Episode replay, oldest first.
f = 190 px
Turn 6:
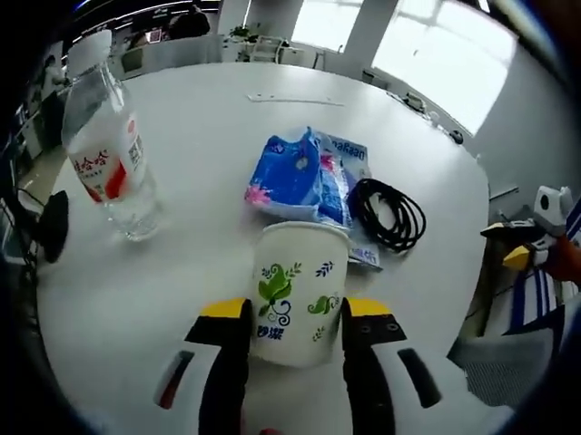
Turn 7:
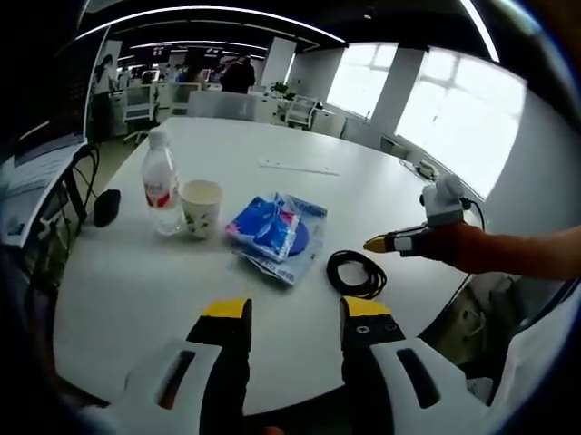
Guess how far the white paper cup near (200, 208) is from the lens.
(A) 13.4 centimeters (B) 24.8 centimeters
B
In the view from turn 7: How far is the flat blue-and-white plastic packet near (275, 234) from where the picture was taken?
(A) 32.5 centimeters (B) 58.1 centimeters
A
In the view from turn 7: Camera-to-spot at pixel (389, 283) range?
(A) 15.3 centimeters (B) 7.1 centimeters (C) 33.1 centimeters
C
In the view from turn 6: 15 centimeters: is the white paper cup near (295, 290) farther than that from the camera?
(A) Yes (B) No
B
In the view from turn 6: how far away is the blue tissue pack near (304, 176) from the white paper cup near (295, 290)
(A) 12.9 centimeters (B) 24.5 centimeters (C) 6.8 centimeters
A
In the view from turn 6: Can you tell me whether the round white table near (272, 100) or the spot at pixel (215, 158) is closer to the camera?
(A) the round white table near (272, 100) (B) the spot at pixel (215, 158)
B
